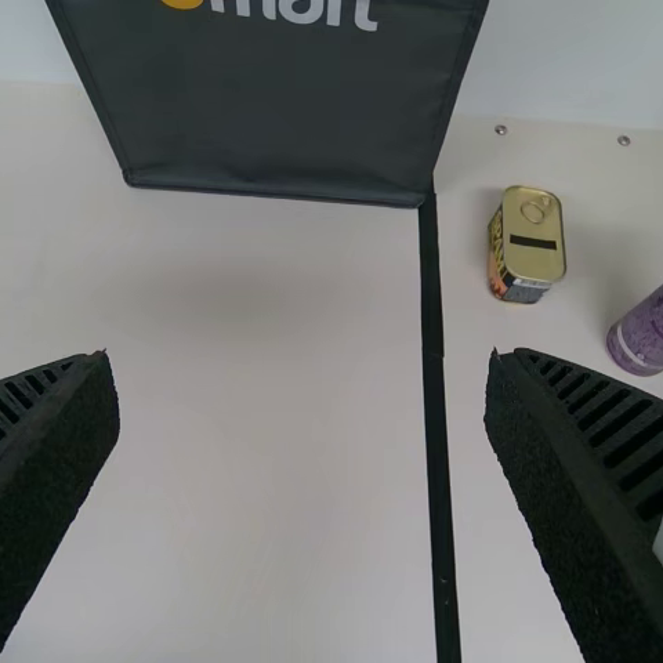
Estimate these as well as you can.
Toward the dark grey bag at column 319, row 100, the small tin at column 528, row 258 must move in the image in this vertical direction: up.
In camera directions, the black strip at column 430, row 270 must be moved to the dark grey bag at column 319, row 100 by 10.1 centimeters to the left, 12.7 centimeters up and 8.1 centimeters back.
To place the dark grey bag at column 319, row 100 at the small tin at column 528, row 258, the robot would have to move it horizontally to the right in the image.
